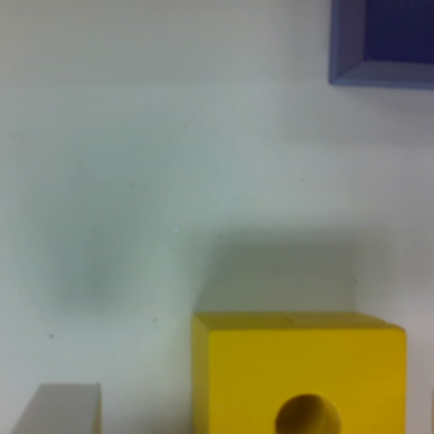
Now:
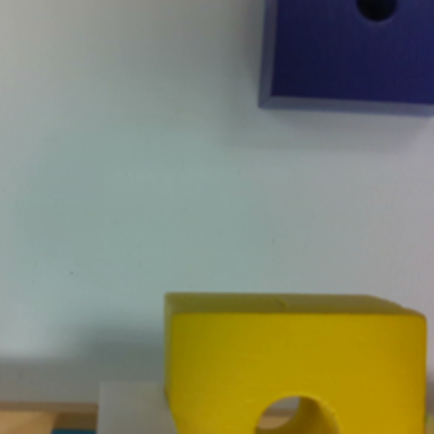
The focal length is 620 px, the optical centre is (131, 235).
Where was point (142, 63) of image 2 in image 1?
[154, 19]
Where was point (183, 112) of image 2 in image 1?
[216, 92]
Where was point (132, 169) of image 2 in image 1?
[142, 178]
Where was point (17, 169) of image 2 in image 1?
out of view
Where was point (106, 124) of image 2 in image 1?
[101, 112]
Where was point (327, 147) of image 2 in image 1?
[432, 140]
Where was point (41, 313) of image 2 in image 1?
[7, 399]
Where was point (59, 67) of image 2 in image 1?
[28, 27]
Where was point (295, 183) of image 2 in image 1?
[385, 195]
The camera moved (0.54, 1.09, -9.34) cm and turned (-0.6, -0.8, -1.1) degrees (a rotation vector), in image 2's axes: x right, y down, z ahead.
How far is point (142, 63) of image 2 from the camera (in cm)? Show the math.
Match in image 1: (154, 19)
Lens distortion: small
Without the rotation = (154, 19) rotated by (0.6, 0.8, 1.1) degrees = (167, 12)
Parallax in y = 12 - 63 = -51 px
Pixels from centre = 12 - 235 = -223 px
Depth = (focal length * move down - pixels from centre * move ahead) / parallax = (620 * 1.09 - (-223) * (-9.34)) / (-51) = (675.8 - 2082.82) / (-51) = -1407.02 / (-51) = 27.6 cm
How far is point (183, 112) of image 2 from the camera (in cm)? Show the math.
Match in image 1: (216, 92)
Lens distortion: small
Without the rotation = (216, 92) rotated by (0.6, 0.8, 1.1) degrees = (228, 87)
Parallax in x = 228 - 183 = 45 px
Pixels from centre = 228 - 131 = 97 px
Depth = (focal length * move right - pixels from centre * move ahead) / parallax = (620 * 0.54 - 97 * (-9.34)) / 45 = (334.8 - (-905.98)) / 45 = 1240.78 / 45 = 27.6 cm
